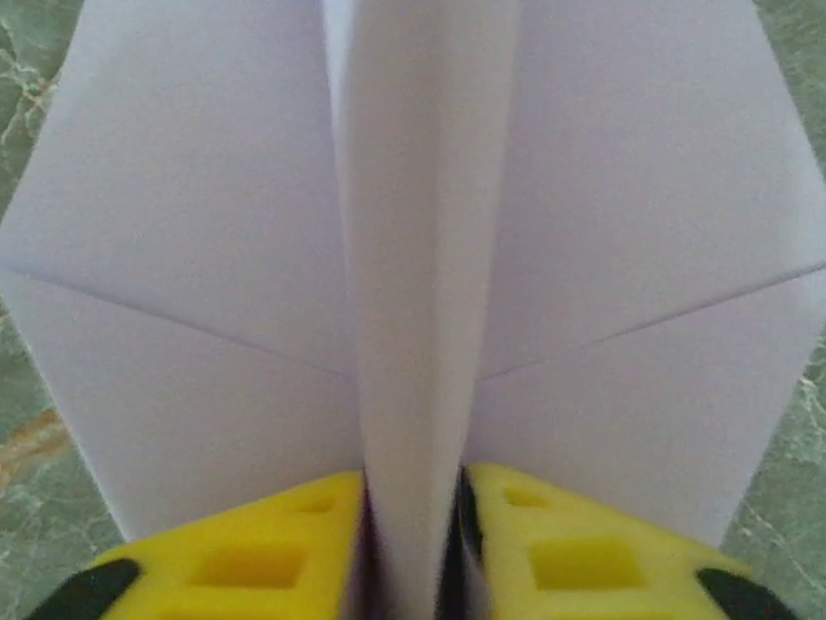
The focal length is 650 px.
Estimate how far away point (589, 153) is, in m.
0.097
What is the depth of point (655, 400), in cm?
9.6
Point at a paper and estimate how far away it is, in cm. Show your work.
Location: (407, 131)
Opposite edges: (30, 352), (773, 63)
Span in the image = √((773 - 30)² + (352 - 63)²) = 797 px
Real span ≈ 12.0 cm
Distance = focal length × real span / span in the image = 650 × 12.0 / 797 = 9.8 cm
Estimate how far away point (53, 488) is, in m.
0.096
